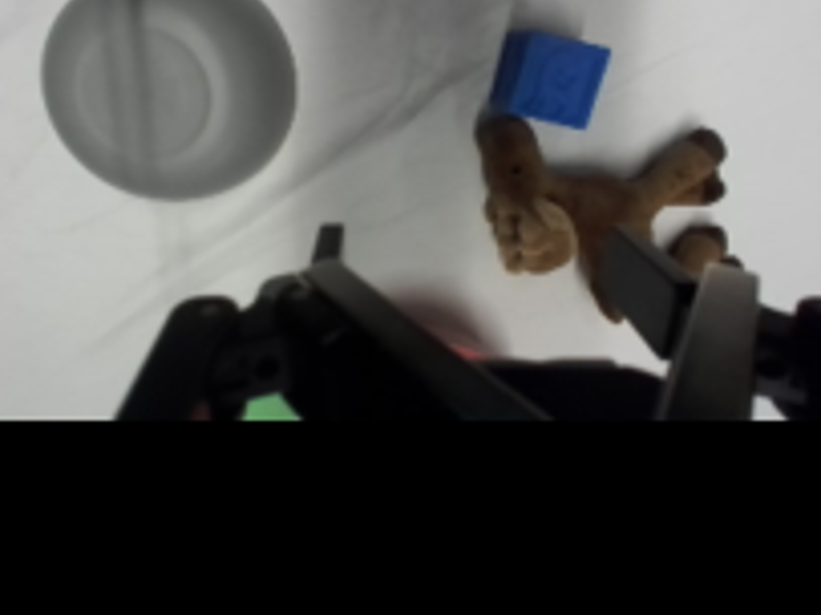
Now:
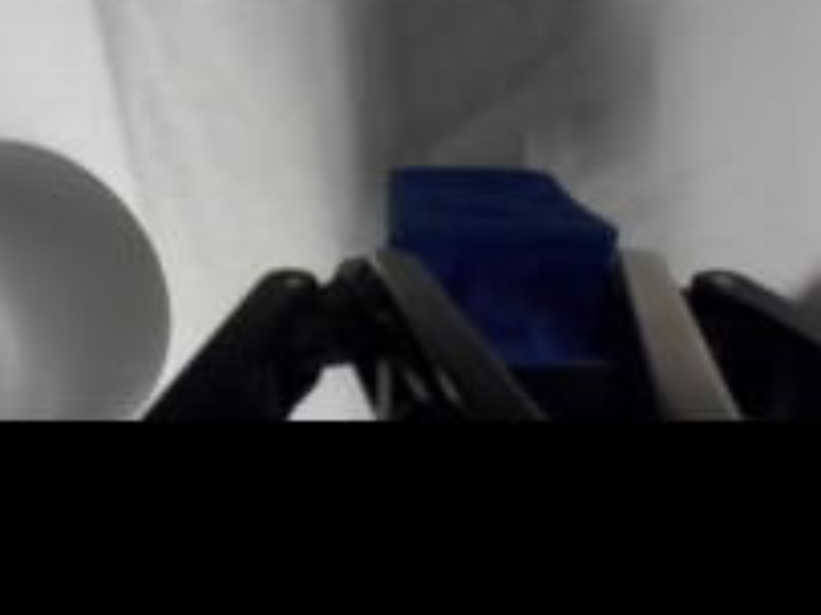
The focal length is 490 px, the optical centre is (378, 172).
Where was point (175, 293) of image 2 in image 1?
[304, 90]
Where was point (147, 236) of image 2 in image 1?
[291, 48]
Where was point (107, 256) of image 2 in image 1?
[273, 53]
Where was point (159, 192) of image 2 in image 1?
[305, 19]
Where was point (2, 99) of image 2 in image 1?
out of view
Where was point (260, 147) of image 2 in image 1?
out of view
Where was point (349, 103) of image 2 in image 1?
out of view
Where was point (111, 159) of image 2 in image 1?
out of view
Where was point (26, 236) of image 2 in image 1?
[236, 26]
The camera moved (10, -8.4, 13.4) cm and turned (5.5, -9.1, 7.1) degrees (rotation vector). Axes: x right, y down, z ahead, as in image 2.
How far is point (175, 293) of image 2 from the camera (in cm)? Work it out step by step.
Same point in image 1: (304, 90)
Lens distortion: small
With the camera's turn undone = (304, 90) rotated by (-5.5, 9.1, -7.1) degrees = (376, 143)
Shift in x = 376 − 175 = 201 px
Pixels from centre = 376 − 378 = -2 px
Depth = (focal length × move right − pixels from centre × move ahead) / shift = (490 × 10 − (-2) × 13.4) / 201 = (4900 − (-26.8)) / 201 = 4926.8 / 201 = 24.5 cm
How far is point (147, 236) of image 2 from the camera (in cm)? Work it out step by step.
Same point in image 1: (291, 48)
Lens distortion: small
With the camera's turn undone = (291, 48) rotated by (-5.5, 9.1, -7.1) degrees = (359, 105)
Shift in x = 359 − 147 = 212 px
Pixels from centre = 359 − 378 = -19 px
Depth = (focal length × move right − pixels from centre × move ahead) / shift = (490 × 10 − (-19) × 13.4) / 212 = (4900 − (-254.6)) / 212 = 5154.6 / 212 = 24.3 cm
